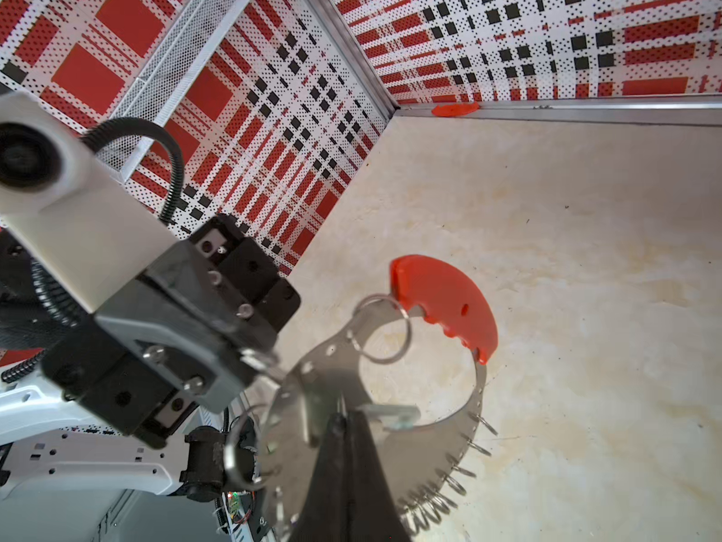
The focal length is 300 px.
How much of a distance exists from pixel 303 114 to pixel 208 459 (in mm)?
664

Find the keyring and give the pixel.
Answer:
(408,337)

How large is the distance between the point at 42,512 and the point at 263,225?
2.685 feet

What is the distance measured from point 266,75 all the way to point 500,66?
17.99 inches

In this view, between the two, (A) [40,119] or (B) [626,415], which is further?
(B) [626,415]

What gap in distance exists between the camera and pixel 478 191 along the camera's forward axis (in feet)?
1.717

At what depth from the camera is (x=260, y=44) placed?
598 millimetres

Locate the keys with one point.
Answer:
(397, 416)

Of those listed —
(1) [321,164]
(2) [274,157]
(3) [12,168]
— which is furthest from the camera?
(1) [321,164]

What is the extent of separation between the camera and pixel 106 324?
11.2cm

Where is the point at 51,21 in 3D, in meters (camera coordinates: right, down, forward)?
(-0.468, -0.351, 0.427)

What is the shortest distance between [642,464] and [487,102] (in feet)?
1.923

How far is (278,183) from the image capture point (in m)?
0.722

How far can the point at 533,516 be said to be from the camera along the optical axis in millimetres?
321

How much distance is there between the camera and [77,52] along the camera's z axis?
0.453m

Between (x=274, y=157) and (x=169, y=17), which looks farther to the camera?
(x=274, y=157)

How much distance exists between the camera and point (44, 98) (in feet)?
1.469

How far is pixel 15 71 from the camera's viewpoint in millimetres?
422

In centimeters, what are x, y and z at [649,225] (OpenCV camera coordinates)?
(33.1, -4.9, 36.7)
